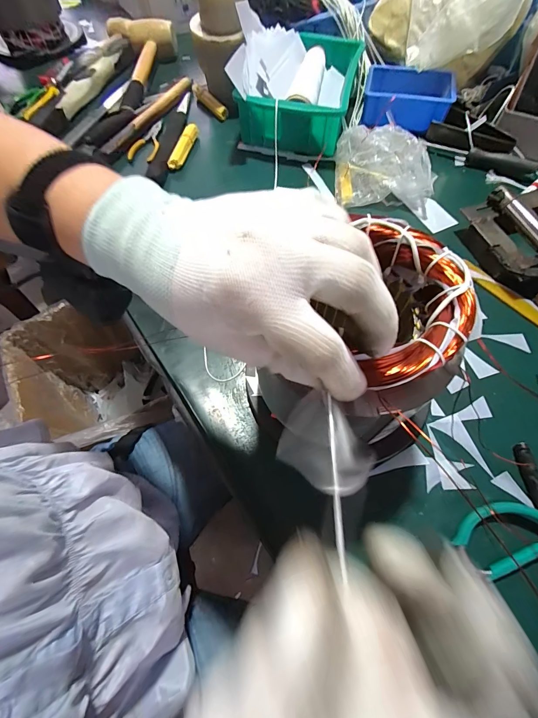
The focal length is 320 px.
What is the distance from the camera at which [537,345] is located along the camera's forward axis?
0.380 metres

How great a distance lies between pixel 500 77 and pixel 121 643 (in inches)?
36.59

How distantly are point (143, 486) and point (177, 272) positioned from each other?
42.0cm

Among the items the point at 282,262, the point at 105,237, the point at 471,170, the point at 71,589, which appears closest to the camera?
the point at 282,262

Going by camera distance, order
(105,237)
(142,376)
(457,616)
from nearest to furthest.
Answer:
(457,616), (105,237), (142,376)

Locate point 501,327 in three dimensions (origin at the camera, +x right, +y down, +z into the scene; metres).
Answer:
(0.282, -0.038, 0.391)

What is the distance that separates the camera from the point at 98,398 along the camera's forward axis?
1.020m

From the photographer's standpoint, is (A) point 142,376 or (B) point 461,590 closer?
(B) point 461,590

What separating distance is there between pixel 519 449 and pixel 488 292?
0.655 ft

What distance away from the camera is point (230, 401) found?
0.354 m

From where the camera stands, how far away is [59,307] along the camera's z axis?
78.7 cm

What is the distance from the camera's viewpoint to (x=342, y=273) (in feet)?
0.432

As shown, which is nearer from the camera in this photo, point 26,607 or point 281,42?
point 26,607

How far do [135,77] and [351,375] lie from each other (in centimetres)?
76.7

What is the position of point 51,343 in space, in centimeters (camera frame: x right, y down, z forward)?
(-55.3, -4.0, 81.8)

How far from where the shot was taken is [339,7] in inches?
23.17

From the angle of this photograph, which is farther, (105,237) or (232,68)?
(232,68)

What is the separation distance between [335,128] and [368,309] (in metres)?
0.493

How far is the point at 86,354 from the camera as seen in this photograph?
88.8 cm

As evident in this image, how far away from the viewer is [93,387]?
3.318ft

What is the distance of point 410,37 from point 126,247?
0.696 metres

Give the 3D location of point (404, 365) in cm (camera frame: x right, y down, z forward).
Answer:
(7.6, 0.4, 17.9)

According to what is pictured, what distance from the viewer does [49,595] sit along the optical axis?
205mm
